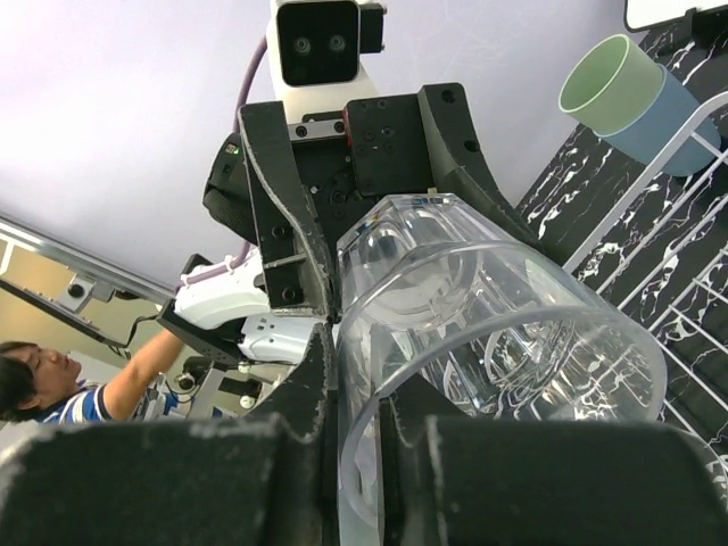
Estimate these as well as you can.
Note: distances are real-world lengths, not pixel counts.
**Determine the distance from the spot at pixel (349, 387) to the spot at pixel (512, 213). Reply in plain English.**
~104 mm

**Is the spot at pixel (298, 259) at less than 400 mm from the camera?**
yes

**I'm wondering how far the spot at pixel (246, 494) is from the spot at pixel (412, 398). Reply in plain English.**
Approximately 52 mm.

